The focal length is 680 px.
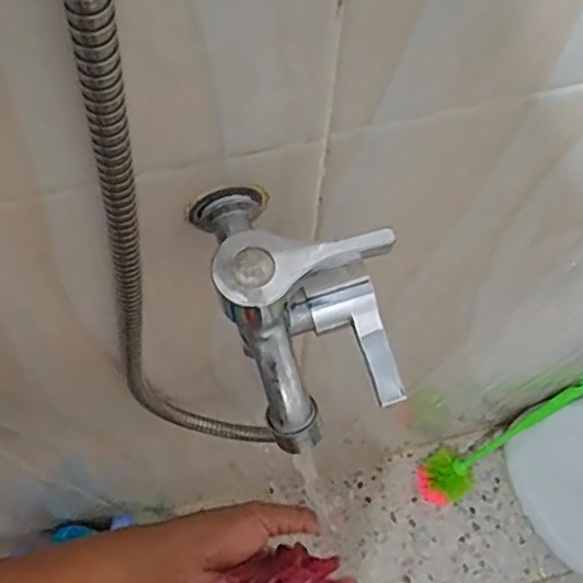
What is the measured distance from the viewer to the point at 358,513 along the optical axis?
1.162m

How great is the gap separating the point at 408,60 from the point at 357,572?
1039mm

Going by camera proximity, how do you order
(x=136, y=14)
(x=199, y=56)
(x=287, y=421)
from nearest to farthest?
(x=136, y=14) < (x=199, y=56) < (x=287, y=421)

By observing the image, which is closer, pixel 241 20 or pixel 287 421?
pixel 241 20

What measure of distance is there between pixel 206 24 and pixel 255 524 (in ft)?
1.095

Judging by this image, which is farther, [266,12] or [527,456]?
[527,456]

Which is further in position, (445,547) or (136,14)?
(445,547)

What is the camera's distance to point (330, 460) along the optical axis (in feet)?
3.911

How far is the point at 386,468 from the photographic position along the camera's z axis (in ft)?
3.934

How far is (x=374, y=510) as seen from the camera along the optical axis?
45.92 inches

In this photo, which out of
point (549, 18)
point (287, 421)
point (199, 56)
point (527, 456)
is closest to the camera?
point (199, 56)

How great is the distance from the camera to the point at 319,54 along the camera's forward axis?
0.749ft

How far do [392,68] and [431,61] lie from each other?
1.5 centimetres

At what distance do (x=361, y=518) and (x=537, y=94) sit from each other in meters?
0.993

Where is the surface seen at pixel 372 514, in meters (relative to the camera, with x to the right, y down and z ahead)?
(0.138, 0.381, 1.163)

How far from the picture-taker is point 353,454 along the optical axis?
3.928 ft

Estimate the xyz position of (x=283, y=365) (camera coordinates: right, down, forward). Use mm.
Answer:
(-3, 30, 272)

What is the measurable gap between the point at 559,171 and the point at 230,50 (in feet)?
0.694

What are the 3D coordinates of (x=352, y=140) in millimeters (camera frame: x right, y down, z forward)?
(25, -61, 279)

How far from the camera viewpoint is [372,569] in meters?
1.130

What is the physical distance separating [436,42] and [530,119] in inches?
3.21

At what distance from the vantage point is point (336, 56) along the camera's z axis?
0.233 metres

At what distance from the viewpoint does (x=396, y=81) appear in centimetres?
25.3
